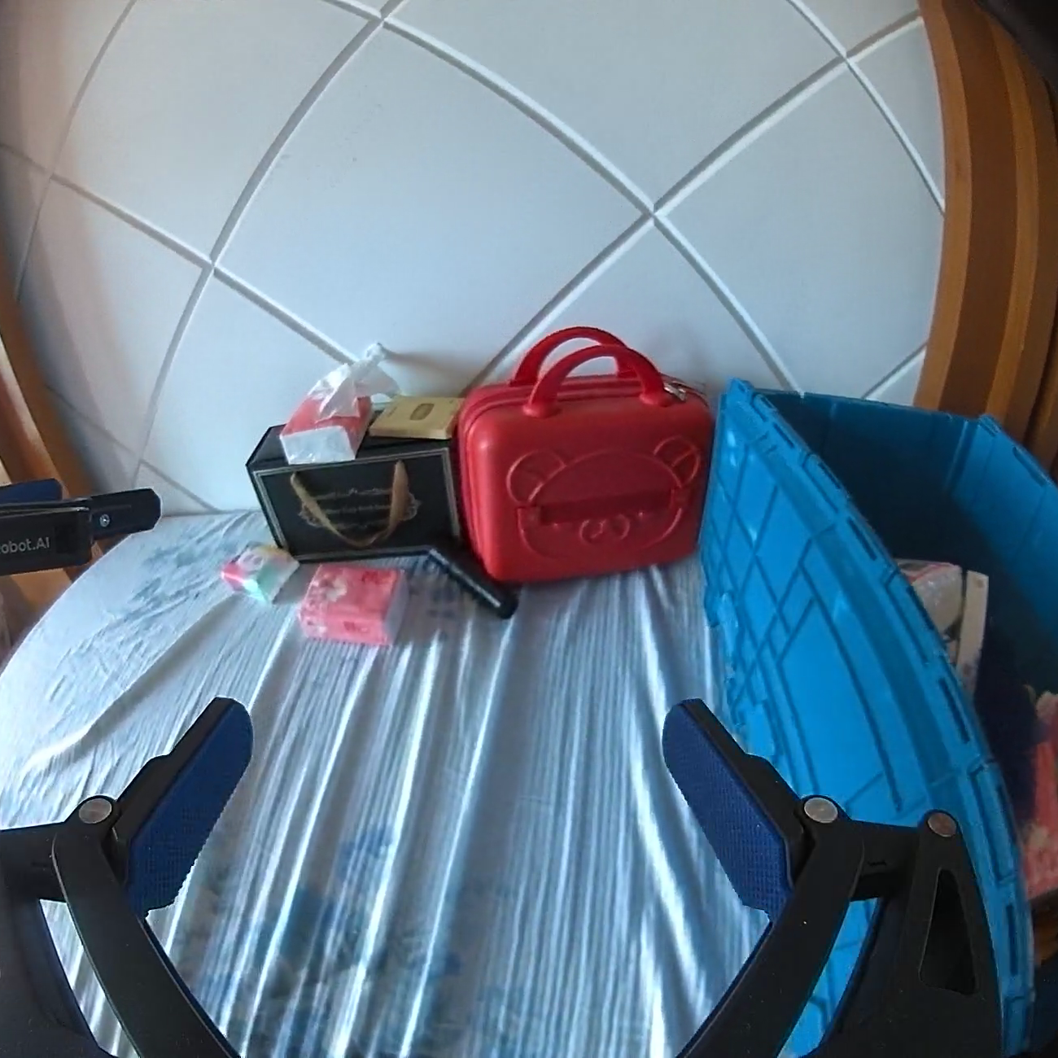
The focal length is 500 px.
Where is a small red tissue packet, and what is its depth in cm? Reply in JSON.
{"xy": [352, 604], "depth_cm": 58.8}
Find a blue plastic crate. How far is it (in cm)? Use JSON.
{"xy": [841, 681], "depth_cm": 22.0}
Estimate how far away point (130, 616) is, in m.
0.685
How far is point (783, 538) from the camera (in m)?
0.298
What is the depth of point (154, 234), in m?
0.536
